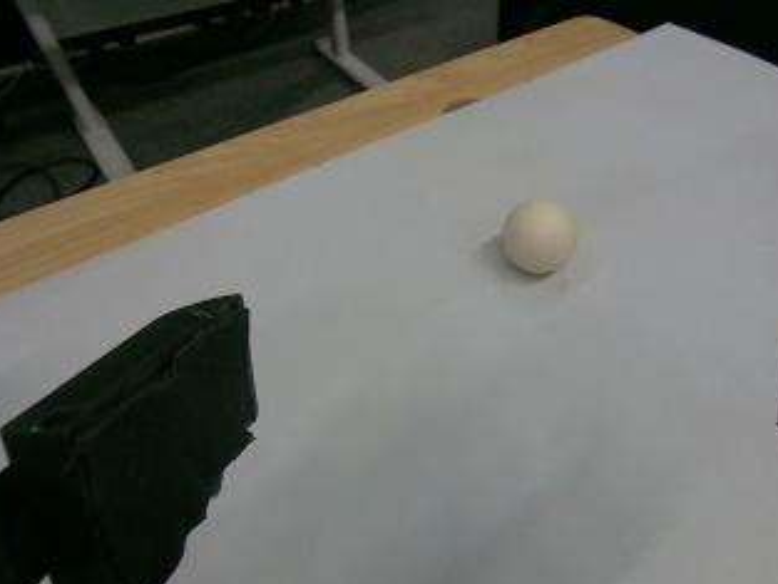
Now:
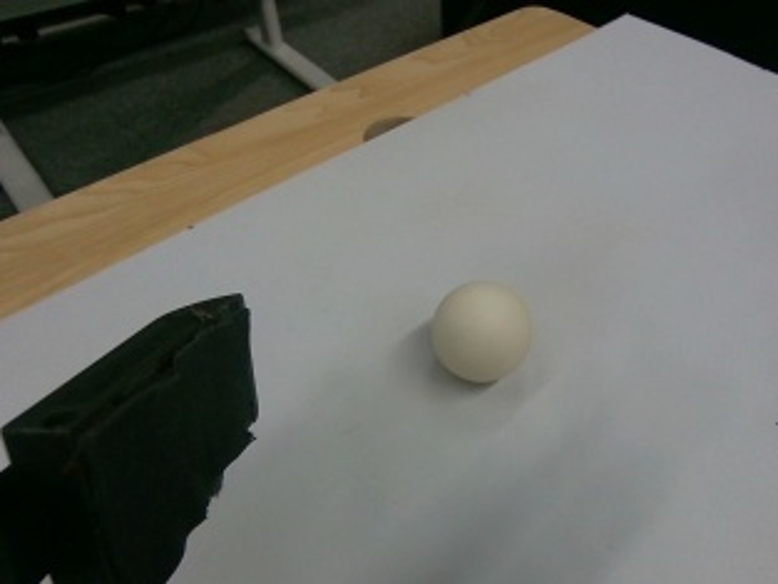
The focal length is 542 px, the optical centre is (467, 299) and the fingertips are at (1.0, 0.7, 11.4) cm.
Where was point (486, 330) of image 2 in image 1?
[544, 230]
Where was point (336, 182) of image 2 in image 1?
[424, 140]
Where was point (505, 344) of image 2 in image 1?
[559, 239]
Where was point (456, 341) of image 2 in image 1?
[520, 238]
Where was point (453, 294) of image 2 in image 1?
[519, 207]
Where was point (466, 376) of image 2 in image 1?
[527, 267]
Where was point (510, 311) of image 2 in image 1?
[563, 218]
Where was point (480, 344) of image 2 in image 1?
[539, 239]
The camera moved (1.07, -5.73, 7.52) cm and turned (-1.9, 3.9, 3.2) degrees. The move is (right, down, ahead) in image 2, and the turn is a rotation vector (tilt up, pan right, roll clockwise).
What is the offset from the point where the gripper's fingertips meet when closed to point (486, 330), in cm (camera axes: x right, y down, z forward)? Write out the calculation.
Same point in image 1: (544, 230)
Lens distortion: small
Corrected for the turn = (544, 230) rotated by (1.9, -3.9, -3.2) degrees = (503, 209)
Shift in y = 209 - 330 = -121 px
Pixels from centre = 209 - 299 = -90 px
Depth = (focal length · move down - pixels from centre · move ahead) / shift = (542 · (-5.73) - (-90) · 7.52) / (-121) = (-3105.66 - (-676.8)) / (-121) = -2428.86 / (-121) = 20.1 cm
Right of the camera = (x - centre x) · depth / focal length = (486 - 467) · 20.1 / 542 = 0.7 cm
Down from the camera = (y - centre y) · depth / focal length = (330 - 299) · 20.1 / 542 = 1.1 cm
Offset = (right, down, depth) - fingertips = (0.7, 1.1, 20.1) - (1.0, 0.7, 11.4) = (-0.3, 0.4, 8.7) cm
If I closed now, would that point be between the fingertips? no
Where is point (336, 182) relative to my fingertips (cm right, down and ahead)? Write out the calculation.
Same point in image 1: (424, 140)
Lens distortion: small
Corrected for the turn = (424, 140) rotated by (1.9, -3.9, -3.2) degrees = (376, 123)
Shift in y = 123 - 182 = -59 px
Pixels from centre = 123 - 299 = -176 px
Depth = (focal length · move down - pixels from centre · move ahead) / shift = (542 · (-5.73) - (-176) · 7.52) / (-59) = (-3105.66 - (-1323.52)) / (-59) = -1782.14 / (-59) = 30.2 cm
Right of the camera = (x - centre x) · depth / focal length = (336 - 467) · 30.2 / 542 = -7.3 cm
Down from the camera = (y - centre y) · depth / focal length = (182 - 299) · 30.2 / 542 = -6.5 cm
Offset = (right, down, depth) - fingertips = (-7.3, -6.5, 30.2) - (1.0, 0.7, 11.4) = (-8.3, -7.2, 18.8) cm
If I closed now, would that point be between the fingertips? no
